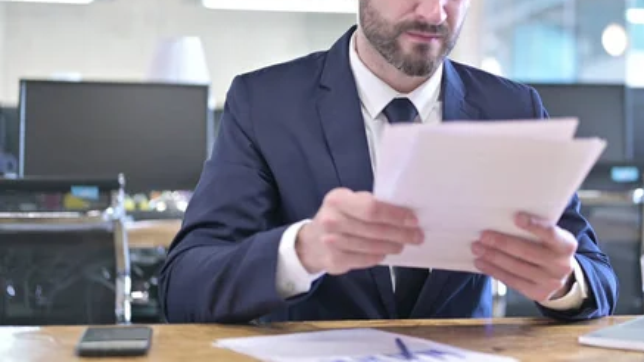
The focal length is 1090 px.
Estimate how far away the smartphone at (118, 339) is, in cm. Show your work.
Opposite edges: (78, 341), (151, 341)
Real span across the line of sight ≈ 9.4 cm
Apparent span = 151 − 78 = 73 px
Depth = focal length × real span ÷ apparent span = 1090 × 9.4 ÷ 73 = 140.4 cm
